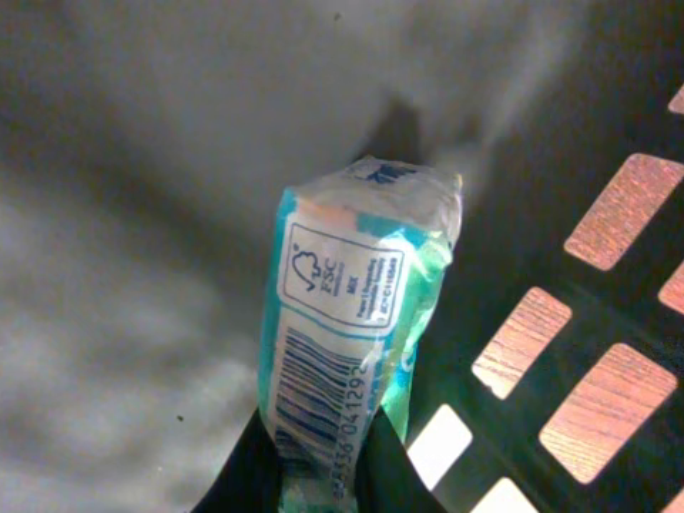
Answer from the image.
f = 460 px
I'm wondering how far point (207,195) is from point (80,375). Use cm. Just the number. 5.8
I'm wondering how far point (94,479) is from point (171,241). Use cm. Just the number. 7.6
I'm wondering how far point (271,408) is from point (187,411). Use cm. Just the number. 6.7
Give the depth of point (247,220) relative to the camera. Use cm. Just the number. 11.2
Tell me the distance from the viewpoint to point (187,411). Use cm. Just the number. 12.7
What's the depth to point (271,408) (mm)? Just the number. 72
